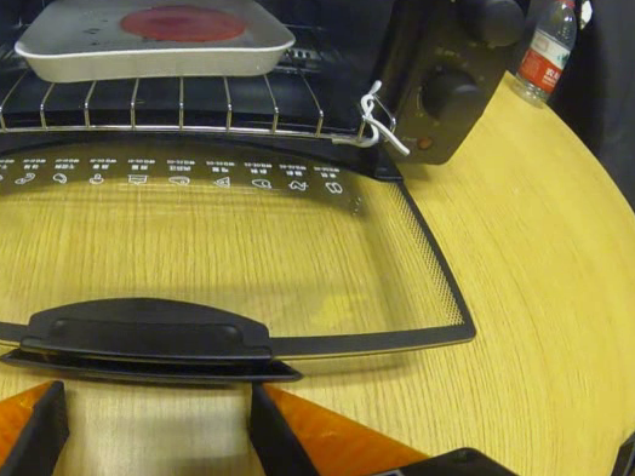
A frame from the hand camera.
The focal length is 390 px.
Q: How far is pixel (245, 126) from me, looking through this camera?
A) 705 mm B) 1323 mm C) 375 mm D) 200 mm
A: D) 200 mm
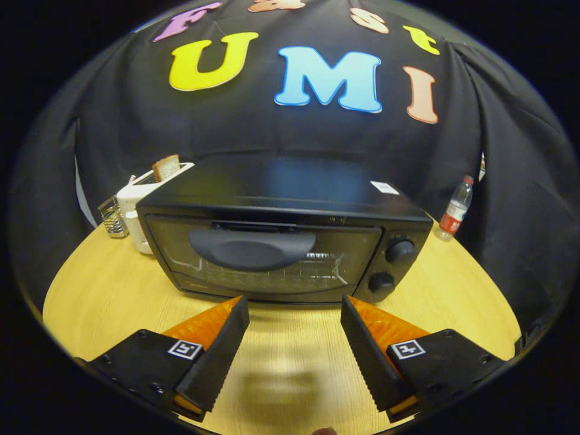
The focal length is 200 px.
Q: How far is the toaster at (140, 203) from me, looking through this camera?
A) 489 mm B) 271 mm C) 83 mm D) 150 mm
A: D) 150 mm
